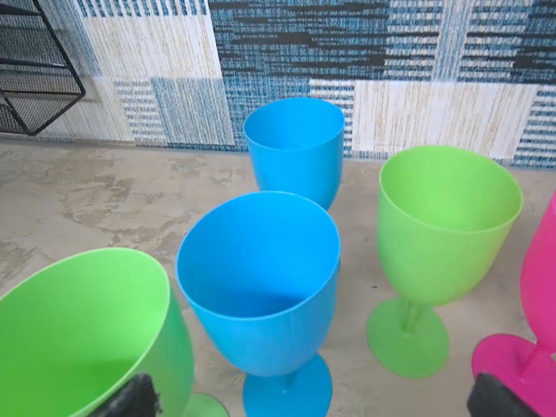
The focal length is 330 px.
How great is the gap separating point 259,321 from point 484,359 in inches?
9.54

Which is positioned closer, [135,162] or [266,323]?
[266,323]

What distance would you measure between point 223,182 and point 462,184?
0.354 m

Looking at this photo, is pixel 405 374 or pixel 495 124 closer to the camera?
pixel 405 374

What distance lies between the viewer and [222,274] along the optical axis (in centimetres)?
21.0

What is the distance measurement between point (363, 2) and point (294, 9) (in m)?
0.095

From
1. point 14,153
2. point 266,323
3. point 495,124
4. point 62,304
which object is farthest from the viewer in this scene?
point 14,153

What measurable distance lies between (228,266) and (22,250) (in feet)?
1.219

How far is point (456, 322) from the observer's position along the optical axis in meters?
0.297

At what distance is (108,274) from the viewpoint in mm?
185

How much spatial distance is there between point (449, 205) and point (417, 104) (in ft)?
0.966

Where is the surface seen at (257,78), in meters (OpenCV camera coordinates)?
(-0.028, -0.192, 0.524)

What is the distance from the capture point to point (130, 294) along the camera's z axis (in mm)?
189

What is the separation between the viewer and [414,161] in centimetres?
22.4

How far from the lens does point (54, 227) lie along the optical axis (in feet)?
1.561

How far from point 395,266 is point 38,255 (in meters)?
0.435

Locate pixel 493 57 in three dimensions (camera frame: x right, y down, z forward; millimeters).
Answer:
(294, -192, 414)

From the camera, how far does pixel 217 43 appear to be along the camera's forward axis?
1.667 ft

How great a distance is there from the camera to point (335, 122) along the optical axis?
27.4 cm

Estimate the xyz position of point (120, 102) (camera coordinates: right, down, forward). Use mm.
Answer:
(-274, -175, 614)

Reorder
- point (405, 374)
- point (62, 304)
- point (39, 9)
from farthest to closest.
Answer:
point (39, 9) → point (405, 374) → point (62, 304)

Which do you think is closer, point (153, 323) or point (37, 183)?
point (153, 323)

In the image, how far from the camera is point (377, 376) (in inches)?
10.76
